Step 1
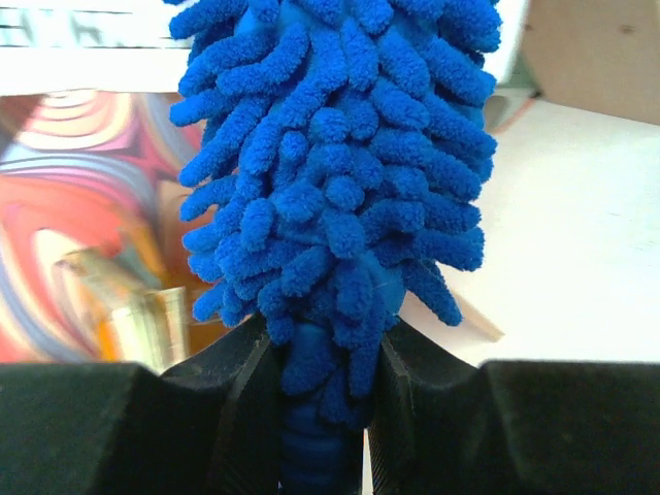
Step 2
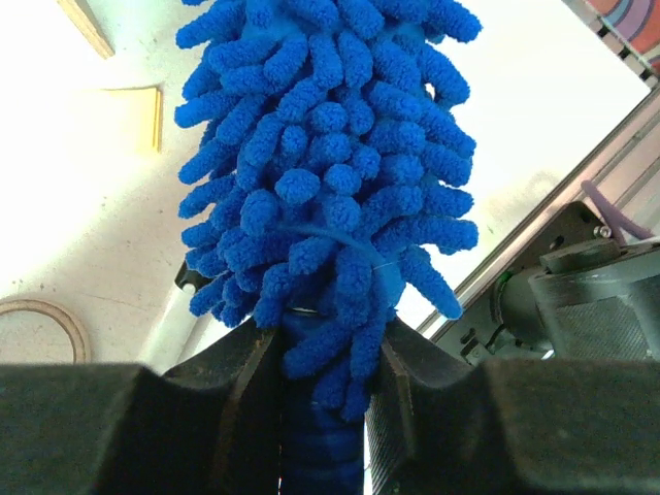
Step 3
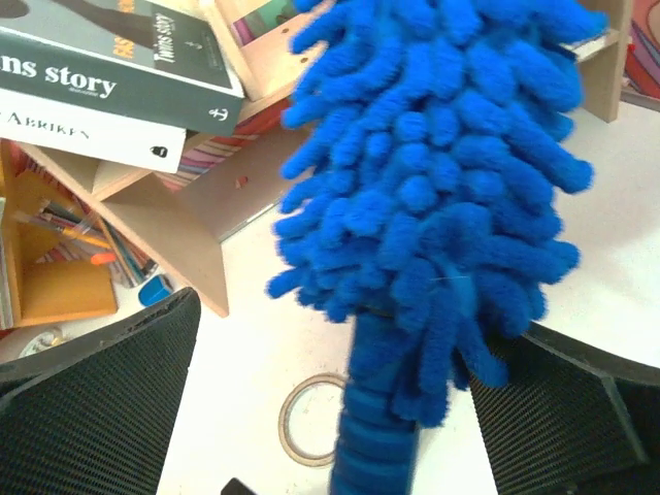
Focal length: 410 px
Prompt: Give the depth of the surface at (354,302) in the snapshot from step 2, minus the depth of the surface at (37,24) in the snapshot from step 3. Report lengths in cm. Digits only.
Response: -17.5

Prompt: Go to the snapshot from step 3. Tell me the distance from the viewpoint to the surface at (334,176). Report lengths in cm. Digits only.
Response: 11.0

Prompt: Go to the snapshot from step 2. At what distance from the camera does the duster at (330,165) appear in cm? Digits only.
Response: 9.9

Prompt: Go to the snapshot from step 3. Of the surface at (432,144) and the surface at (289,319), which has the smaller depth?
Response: surface at (432,144)

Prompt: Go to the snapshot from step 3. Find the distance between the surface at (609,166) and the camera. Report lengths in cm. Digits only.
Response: 47.6

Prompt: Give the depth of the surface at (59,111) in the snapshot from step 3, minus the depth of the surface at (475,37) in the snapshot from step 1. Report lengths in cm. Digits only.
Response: 19.5

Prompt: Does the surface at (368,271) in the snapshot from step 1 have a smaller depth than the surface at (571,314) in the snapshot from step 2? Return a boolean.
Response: true

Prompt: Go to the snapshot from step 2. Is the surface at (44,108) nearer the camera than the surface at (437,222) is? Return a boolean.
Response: false

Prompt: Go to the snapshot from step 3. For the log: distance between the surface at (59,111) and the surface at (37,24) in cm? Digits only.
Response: 5.7

